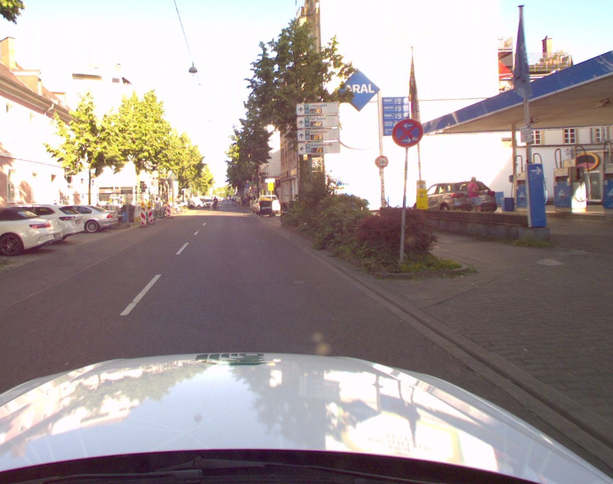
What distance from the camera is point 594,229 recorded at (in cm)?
1335

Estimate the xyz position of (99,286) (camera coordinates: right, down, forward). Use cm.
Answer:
(-381, 82, 725)

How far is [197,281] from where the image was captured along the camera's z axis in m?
7.71

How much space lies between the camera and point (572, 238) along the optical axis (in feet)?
37.1

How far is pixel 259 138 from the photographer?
44.1m

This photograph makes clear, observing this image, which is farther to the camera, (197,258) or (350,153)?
(350,153)

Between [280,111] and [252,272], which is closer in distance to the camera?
[252,272]

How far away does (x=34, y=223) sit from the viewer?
11.2 meters

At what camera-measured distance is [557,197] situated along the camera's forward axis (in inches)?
721

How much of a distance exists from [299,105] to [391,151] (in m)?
13.2

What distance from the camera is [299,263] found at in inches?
393

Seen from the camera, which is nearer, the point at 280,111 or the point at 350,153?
the point at 280,111

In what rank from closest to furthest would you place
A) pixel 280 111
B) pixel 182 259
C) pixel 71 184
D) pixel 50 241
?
pixel 182 259, pixel 50 241, pixel 280 111, pixel 71 184

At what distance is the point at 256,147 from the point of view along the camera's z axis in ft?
143

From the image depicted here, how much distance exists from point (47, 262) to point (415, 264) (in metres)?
8.91

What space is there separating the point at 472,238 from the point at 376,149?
19341 millimetres

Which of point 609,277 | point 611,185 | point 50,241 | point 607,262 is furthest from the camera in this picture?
point 611,185

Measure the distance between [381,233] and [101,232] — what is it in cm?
1596

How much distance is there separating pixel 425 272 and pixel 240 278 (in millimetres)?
3308

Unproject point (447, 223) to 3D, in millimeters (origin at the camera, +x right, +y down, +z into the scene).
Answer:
(4427, -661, 15099)

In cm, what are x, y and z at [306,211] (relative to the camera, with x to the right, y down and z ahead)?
(-13, -115, 1599)

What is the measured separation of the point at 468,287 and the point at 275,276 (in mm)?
3194

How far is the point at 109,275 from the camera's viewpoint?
326 inches
